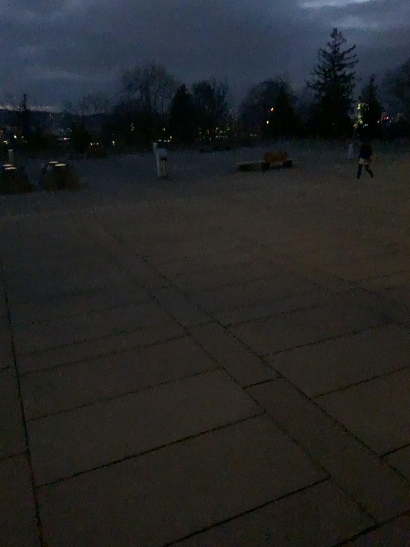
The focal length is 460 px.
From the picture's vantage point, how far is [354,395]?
11.8 feet

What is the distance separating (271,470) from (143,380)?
4.73ft

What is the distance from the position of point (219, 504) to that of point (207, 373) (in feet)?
4.67

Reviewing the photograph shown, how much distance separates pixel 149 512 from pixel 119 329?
249 centimetres

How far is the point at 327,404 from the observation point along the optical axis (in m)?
3.50

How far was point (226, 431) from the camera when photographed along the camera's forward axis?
3227 millimetres

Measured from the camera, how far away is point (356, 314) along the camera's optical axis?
16.2 feet

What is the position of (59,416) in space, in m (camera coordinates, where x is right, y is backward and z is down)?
(-1.09, -3.43, 1.12)

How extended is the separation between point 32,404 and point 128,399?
2.48 ft

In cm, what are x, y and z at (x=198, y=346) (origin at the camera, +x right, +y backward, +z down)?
(-5, -449, 78)

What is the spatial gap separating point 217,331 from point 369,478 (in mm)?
2266

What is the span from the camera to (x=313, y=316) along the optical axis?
4938 mm

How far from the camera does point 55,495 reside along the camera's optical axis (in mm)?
2713

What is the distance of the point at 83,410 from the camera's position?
350 centimetres

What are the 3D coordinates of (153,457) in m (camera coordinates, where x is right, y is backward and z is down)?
(-0.33, -3.00, 1.25)

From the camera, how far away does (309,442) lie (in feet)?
10.2

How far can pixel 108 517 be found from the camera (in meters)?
2.57
